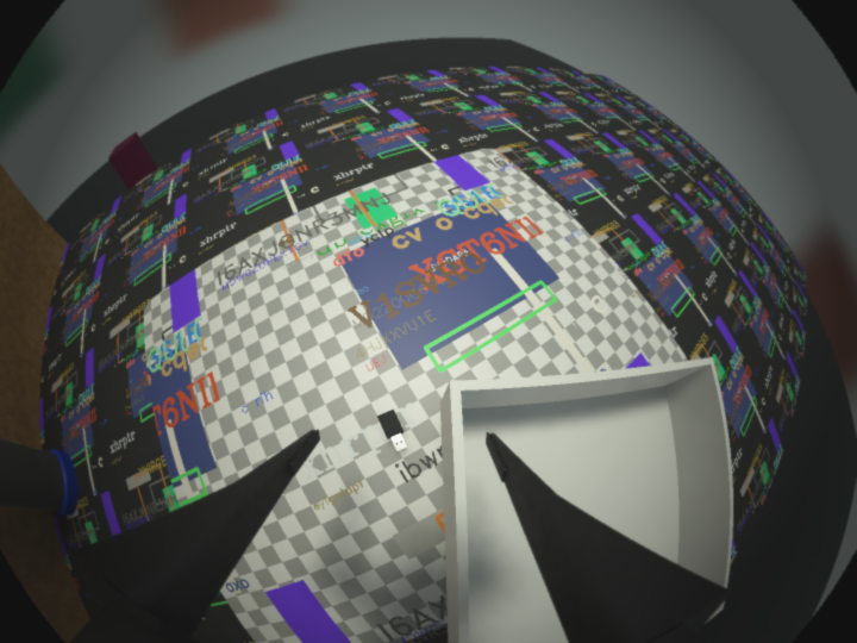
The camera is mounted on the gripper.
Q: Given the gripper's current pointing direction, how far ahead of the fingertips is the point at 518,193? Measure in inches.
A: That'd be 9.4in.
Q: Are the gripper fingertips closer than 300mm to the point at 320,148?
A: No
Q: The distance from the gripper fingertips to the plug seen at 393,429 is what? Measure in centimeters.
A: The gap is 9.3cm.
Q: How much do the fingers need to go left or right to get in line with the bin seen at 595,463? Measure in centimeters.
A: 15.6cm to the right, approximately.
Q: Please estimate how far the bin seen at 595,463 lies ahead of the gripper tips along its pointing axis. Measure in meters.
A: Approximately 0.077m.
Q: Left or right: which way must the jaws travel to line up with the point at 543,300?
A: Pretty sure it's right.
